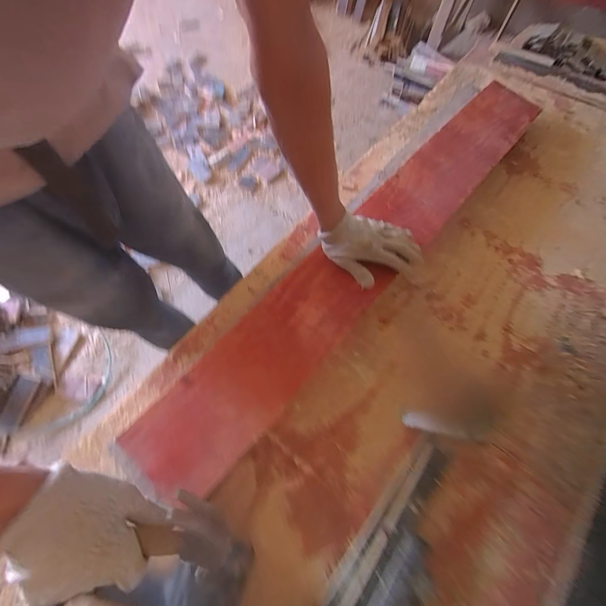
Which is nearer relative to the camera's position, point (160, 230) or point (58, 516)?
point (58, 516)

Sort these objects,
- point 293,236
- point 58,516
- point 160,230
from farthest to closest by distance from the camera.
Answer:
point 293,236, point 160,230, point 58,516

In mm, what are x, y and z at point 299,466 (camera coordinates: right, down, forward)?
(-6, 261, 459)

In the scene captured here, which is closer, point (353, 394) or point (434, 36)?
point (353, 394)

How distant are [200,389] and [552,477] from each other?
57.4 cm

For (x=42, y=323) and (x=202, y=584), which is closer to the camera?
(x=202, y=584)

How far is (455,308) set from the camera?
1.864ft

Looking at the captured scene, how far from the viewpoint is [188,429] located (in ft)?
1.395

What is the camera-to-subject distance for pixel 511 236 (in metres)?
0.656

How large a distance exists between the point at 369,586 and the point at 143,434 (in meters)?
0.368

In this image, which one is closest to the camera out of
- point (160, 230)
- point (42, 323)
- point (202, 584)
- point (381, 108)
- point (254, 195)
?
point (202, 584)

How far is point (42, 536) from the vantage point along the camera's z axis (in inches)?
9.35

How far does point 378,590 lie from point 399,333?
1.209 feet

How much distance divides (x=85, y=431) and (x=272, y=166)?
1.448 m

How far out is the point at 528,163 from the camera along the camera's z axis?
70.2cm

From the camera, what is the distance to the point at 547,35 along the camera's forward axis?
0.829 meters

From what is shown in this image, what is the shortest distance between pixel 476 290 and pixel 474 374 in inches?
6.71

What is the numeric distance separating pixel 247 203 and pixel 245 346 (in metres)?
1.169

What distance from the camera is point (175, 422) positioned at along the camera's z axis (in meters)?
0.426

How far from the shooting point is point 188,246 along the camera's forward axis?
62.6 centimetres

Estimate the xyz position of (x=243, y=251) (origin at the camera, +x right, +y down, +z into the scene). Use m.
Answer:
(-0.278, -0.242, 1.344)

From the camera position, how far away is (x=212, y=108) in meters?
1.689

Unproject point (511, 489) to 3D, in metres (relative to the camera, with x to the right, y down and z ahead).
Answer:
(0.328, 0.294, 0.452)
